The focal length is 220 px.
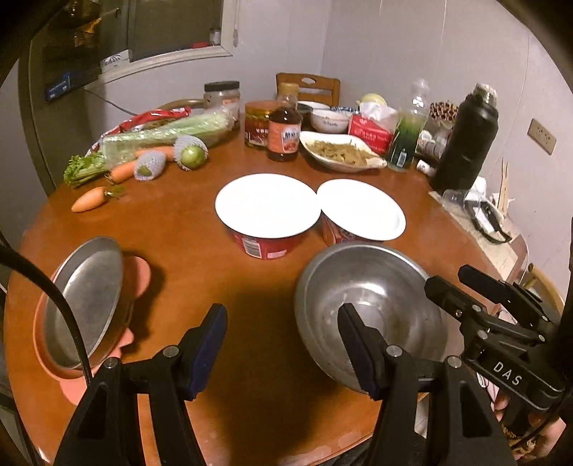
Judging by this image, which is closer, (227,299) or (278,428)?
(278,428)

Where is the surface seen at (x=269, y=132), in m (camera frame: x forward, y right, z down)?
(0.366, -0.029, -0.218)

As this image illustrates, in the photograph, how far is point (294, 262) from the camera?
0.244 metres

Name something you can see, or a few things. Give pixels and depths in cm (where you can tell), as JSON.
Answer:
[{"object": "orange plate", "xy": [141, 272], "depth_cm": 17.2}, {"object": "steel bowl", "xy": [369, 305], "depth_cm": 21.3}, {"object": "sauce bottle", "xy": [284, 134], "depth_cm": 35.2}, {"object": "steel plate", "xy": [85, 301]}, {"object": "round wooden table", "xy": [178, 222], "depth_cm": 26.9}]

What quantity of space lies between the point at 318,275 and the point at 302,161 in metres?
0.297

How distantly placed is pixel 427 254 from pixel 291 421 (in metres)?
0.277

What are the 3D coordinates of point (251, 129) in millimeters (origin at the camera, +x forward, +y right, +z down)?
(402, -68, -251)

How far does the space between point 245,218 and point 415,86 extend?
0.446 metres

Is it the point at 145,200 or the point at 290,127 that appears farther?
the point at 290,127

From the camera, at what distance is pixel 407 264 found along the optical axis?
20.2 centimetres

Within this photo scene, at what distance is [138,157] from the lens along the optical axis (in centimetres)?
33.8

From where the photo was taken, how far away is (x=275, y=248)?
0.733 ft

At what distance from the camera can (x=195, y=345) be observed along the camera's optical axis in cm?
7.8

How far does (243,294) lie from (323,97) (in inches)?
53.32

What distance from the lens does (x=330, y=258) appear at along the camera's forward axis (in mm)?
196

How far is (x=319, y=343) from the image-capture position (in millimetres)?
148

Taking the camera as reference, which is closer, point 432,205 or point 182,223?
point 182,223

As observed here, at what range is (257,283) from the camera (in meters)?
0.221
